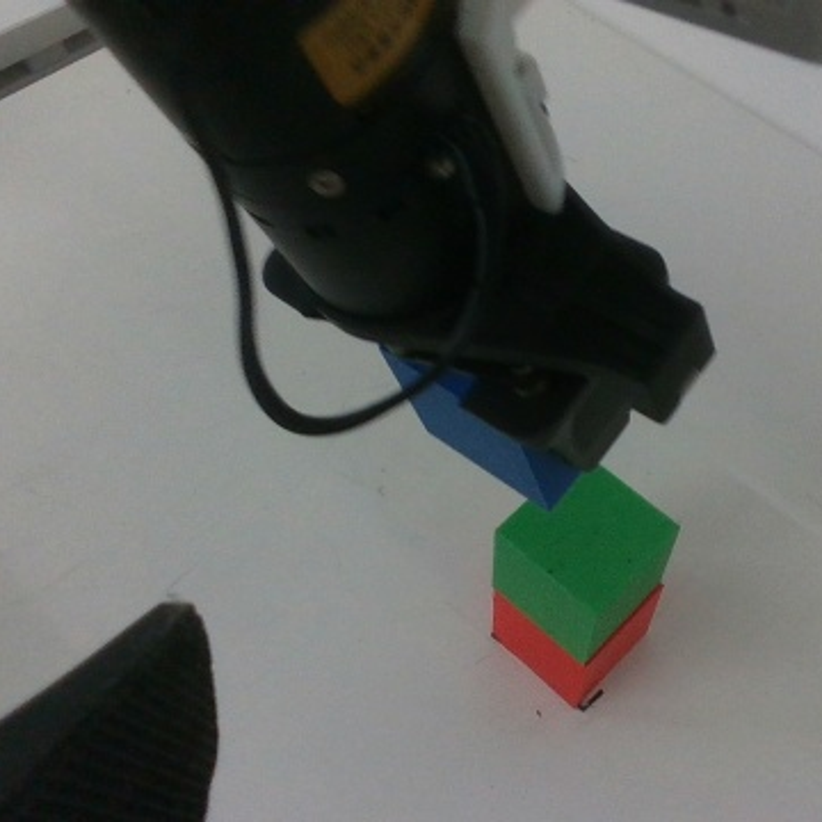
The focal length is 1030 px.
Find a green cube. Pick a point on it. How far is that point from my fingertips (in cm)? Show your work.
Where the fingertips would meet: at (530, 684), depth: about 11.9 cm
Green cube: at (581, 555), depth: about 37.4 cm
Ahead = object depth - fingertip depth = 37.4 - 11.9 = 25.5 cm
Right of the fingertips: about 3.2 cm
Down from the fingertips: about 2.2 cm
Total distance = sqrt(ahead^2 + right^2 + down^2) = sqrt(25.5^2 + 3.2^2 + 2.2^2) = 25.8 cm
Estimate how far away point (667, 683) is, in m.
0.455
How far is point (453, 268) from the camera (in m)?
0.214
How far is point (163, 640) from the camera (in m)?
0.103
